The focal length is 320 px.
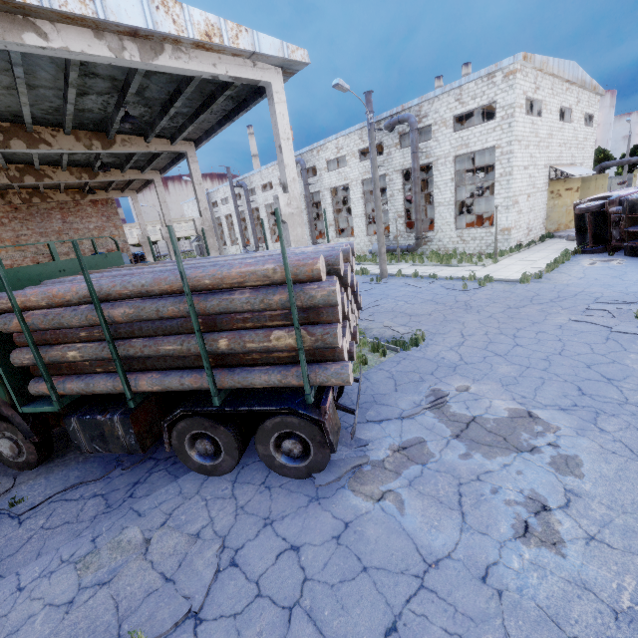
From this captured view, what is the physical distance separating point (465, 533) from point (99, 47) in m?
10.1

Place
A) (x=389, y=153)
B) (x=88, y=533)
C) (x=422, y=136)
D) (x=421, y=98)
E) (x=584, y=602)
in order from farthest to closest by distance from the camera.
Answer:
1. (x=422, y=136)
2. (x=389, y=153)
3. (x=421, y=98)
4. (x=88, y=533)
5. (x=584, y=602)

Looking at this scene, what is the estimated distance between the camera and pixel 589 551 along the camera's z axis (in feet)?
12.1

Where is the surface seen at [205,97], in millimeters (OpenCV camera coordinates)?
(-3489, -6839, 9836)

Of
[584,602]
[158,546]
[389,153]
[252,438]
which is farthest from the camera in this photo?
[389,153]

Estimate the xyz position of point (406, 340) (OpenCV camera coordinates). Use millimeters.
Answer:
(2788, 685, 10195)

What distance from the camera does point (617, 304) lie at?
10.5m

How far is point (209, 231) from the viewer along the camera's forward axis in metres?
14.7

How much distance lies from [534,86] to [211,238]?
22570 mm

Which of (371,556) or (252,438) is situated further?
(252,438)

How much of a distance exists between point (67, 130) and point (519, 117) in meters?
23.6

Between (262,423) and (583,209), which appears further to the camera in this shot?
(583,209)

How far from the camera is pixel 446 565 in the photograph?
12.3 feet

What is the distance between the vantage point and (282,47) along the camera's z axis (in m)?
7.93

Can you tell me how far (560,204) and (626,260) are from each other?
1183 centimetres

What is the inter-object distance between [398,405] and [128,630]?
5.33 metres

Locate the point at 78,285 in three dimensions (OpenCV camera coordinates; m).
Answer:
(-3.52, -0.49, 4.66)

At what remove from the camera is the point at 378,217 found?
61.0 feet

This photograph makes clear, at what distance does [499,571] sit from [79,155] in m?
19.7

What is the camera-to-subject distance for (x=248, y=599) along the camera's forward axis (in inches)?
146

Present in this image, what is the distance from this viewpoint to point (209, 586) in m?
3.89

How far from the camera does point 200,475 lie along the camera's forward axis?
5.76 meters

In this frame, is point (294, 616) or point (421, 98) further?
point (421, 98)
